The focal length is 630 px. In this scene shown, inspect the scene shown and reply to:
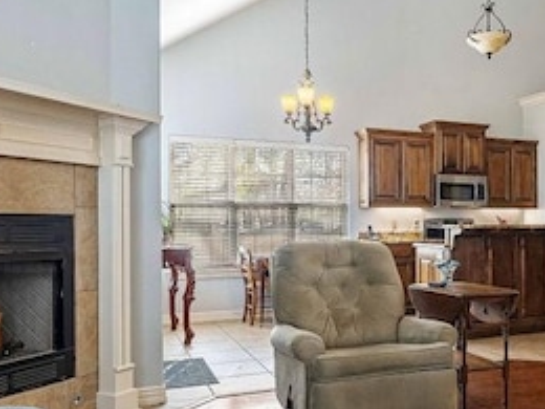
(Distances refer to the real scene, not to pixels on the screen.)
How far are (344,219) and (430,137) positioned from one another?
1549 millimetres

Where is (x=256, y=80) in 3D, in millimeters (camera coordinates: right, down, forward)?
(-126, -1492, 7992)

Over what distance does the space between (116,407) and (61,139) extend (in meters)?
1.53

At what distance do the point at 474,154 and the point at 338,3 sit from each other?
2619 millimetres

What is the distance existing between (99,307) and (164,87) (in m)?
4.33

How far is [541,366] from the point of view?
180 inches

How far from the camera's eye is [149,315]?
13.3 feet

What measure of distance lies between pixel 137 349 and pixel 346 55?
535 cm

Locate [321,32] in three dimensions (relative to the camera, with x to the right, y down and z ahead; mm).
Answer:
(674, -2160, 8150)

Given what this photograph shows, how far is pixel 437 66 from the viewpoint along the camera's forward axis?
337 inches

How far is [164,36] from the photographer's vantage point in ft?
23.8

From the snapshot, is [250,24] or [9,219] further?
[250,24]

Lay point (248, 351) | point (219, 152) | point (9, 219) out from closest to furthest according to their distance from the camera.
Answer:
point (9, 219), point (248, 351), point (219, 152)

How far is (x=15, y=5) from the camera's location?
11.4 feet

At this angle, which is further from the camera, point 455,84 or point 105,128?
point 455,84

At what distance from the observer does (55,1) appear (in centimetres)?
367

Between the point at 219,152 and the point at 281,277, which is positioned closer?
the point at 281,277

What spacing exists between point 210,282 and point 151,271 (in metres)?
3.86

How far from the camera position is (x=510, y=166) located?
27.6 feet

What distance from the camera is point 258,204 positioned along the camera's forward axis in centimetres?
800

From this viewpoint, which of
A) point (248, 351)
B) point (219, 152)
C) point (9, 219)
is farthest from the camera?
point (219, 152)

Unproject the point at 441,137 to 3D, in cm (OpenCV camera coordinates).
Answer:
(220, -87, 800)

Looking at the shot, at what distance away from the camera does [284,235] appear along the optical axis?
8.10 m
